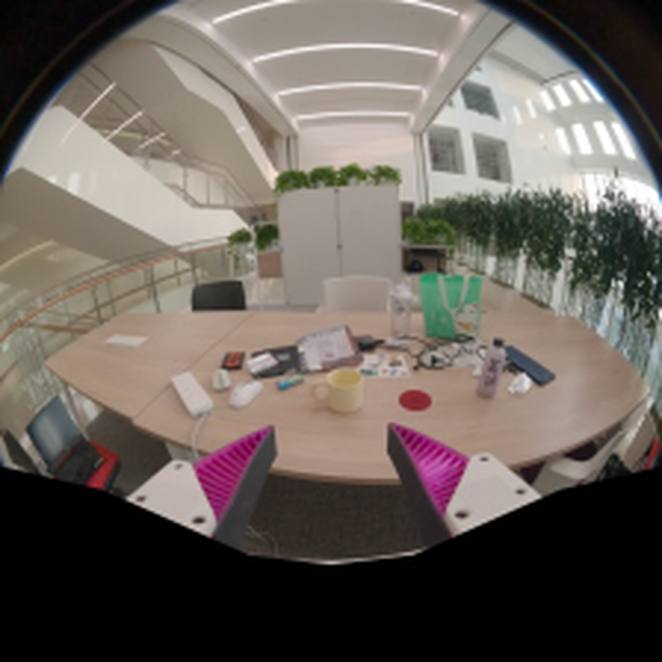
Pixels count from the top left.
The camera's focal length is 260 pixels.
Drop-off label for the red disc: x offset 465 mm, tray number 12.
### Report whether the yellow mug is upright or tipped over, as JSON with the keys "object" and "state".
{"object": "yellow mug", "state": "upright"}

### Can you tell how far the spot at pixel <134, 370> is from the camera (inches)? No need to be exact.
33 in

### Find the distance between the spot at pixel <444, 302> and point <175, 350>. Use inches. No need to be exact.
47 in

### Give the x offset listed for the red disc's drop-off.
465 mm

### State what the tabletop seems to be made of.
The tabletop seems to be made of wood or a wood-effect laminate.

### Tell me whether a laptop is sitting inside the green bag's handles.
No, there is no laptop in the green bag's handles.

